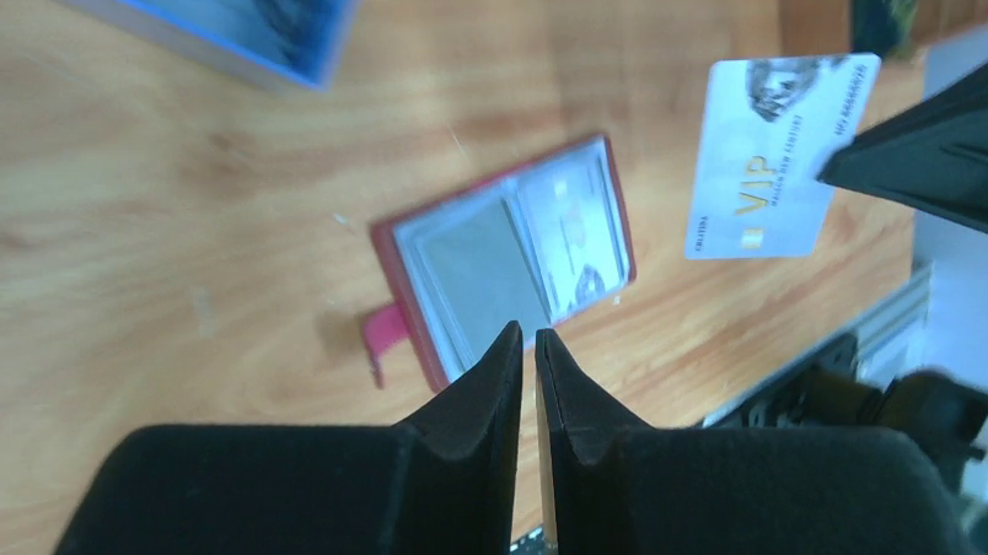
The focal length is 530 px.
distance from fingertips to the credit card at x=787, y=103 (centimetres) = 12.4
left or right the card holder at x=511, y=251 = left
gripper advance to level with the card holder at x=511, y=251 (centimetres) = 11.6
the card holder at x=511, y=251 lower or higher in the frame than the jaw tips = higher
